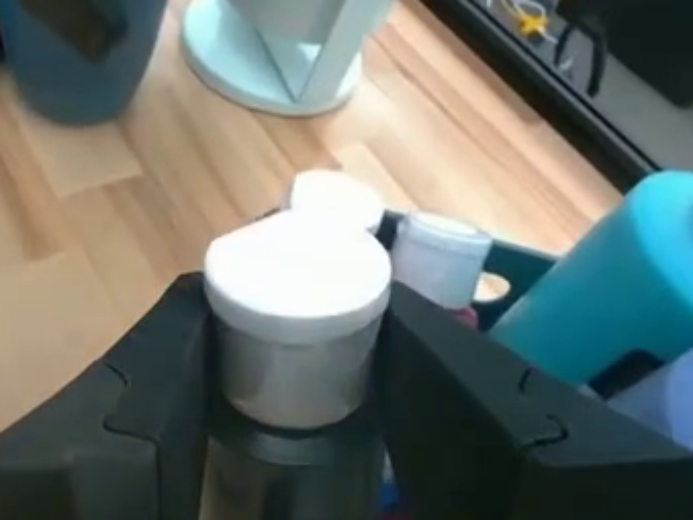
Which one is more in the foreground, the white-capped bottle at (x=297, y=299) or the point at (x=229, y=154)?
The white-capped bottle at (x=297, y=299) is closer to the camera.
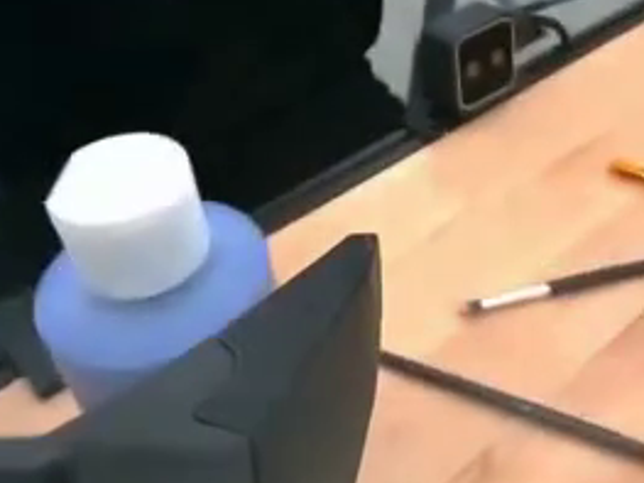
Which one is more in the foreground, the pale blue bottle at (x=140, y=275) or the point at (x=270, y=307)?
The point at (x=270, y=307) is closer to the camera.
